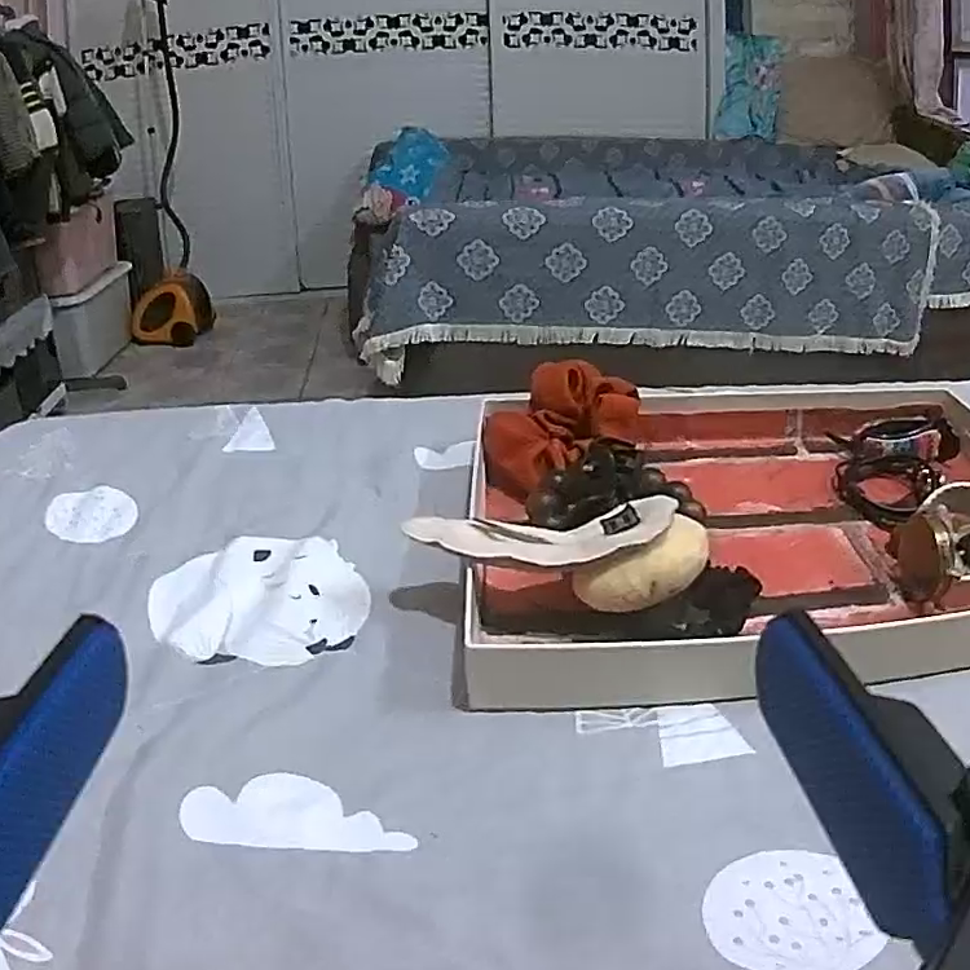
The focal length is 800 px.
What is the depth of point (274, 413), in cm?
57.2
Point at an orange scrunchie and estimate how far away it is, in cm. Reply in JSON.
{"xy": [574, 404], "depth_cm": 47.2}
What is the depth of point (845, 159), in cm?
307.7
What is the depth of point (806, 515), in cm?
41.2
